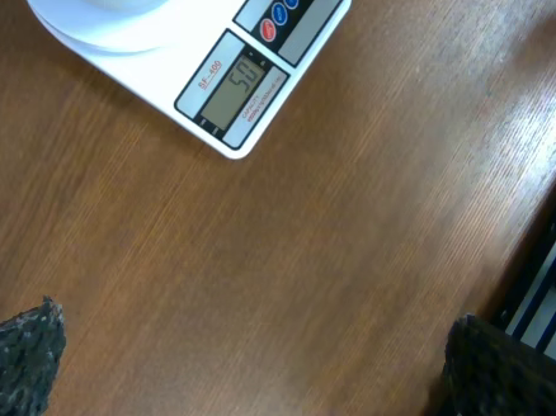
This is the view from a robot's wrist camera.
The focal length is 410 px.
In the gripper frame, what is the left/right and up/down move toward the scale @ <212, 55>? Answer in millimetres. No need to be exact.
left by 34, up by 29
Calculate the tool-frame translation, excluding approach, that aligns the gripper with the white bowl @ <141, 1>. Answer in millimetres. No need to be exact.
left by 69, up by 65
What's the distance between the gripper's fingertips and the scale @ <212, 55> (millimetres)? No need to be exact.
233
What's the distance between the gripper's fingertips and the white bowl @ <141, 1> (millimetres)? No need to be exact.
212
